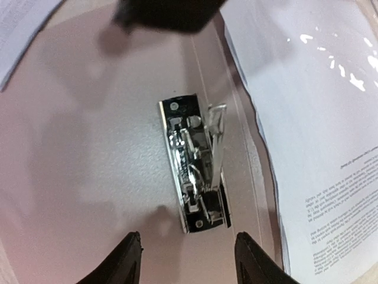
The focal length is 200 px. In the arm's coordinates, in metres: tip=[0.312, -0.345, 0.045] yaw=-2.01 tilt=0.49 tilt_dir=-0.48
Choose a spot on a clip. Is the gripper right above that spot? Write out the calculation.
Clip: pixel (197, 165)
Going straight down, the gripper lands at: (187, 218)
Error right in the picture ≈ 0.007 m
Error up in the picture ≈ 0.037 m
Picture right, in the arm's axes = (cos(yaw), sin(yaw)) = (cos(-2.01), sin(-2.01)) = (-0.425, -0.905)
Picture up, in the arm's axes = (-sin(yaw), cos(yaw)) = (0.905, -0.425)
Move = error right * picture right + error up * picture up = 0.007 * (-0.425, -0.905) + 0.037 * (0.905, -0.425) = (0.031, -0.022) m
Target = tip + move = (0.312, -0.345) + (0.031, -0.022) = (0.343, -0.367) m
Distance to move = sqrt(0.031^2 + (-0.022)^2) = 0.038 m
Lined up (within 0.02 m)? 0.038 >= 0.02, so no
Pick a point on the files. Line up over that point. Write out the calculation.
Files: pixel (319, 118)
Going straight down, the gripper lands at: (187, 218)
Error right in the picture ≈ 0.106 m
Error up in the picture ≈ 0.072 m
Picture right, in the arm's axes = (cos(yaw), sin(yaw)) = (cos(-2.01), sin(-2.01)) = (-0.425, -0.905)
Picture up, in the arm's axes = (-sin(yaw), cos(yaw)) = (0.905, -0.425)
Move = error right * picture right + error up * picture up = 0.106 * (-0.425, -0.905) + 0.072 * (0.905, -0.425) = (0.020, -0.127) m
Target = tip + move = (0.312, -0.345) + (0.020, -0.127) = (0.332, -0.472) m
Distance to move = sqrt(0.020^2 + (-0.127)^2) = 0.129 m
Lined up already (within 0.02 m)? 0.129 >= 0.02, so no
